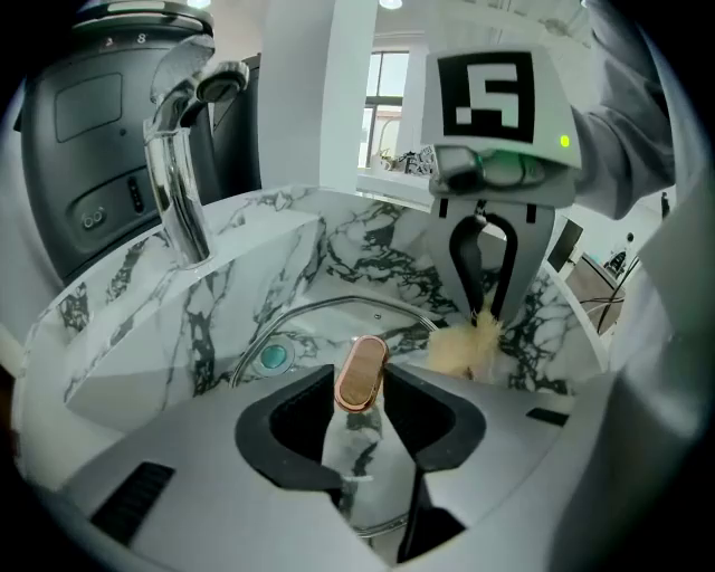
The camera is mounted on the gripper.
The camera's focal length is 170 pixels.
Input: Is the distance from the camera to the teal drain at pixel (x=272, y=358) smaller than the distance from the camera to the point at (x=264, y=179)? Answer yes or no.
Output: yes
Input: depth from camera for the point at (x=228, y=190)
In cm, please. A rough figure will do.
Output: 63
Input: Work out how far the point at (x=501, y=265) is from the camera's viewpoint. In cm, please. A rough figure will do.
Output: 20
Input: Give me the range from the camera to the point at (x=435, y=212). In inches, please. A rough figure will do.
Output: 5
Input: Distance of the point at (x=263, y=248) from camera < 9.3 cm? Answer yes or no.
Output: no
